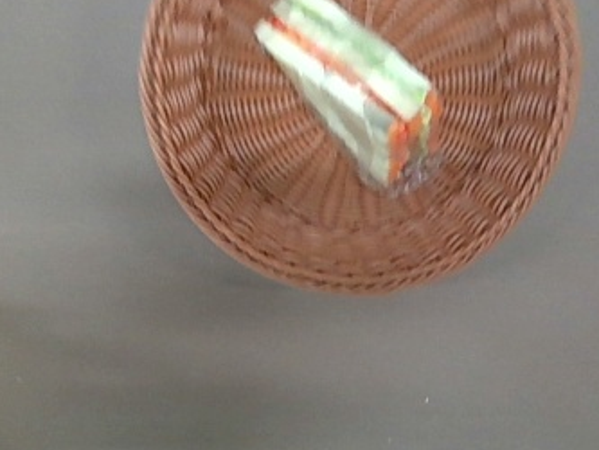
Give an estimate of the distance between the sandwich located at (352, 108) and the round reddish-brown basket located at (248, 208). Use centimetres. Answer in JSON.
{"result_cm": 13.8}

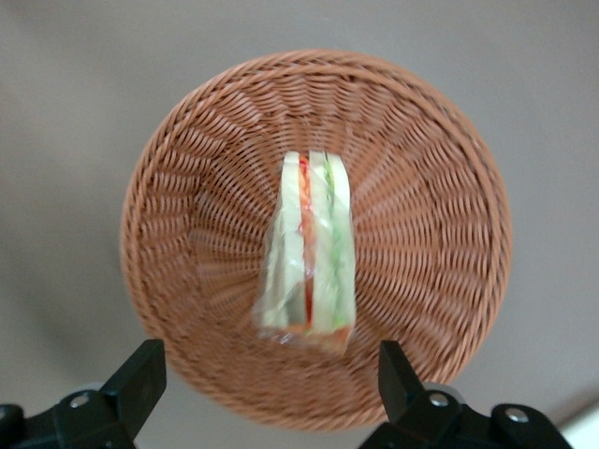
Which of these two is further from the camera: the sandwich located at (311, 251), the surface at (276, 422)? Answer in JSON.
{"result": "surface at (276, 422)"}

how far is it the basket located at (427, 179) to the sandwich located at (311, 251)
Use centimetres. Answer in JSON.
{"result_cm": 13.5}

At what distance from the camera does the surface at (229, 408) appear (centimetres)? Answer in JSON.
{"result_cm": 29.5}

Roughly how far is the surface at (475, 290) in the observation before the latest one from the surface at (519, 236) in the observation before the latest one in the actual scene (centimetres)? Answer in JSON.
{"result_cm": 5.5}

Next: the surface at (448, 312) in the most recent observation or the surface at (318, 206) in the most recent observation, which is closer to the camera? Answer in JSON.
{"result": "surface at (318, 206) in the most recent observation"}

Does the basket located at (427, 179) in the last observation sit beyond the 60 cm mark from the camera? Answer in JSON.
{"result": false}

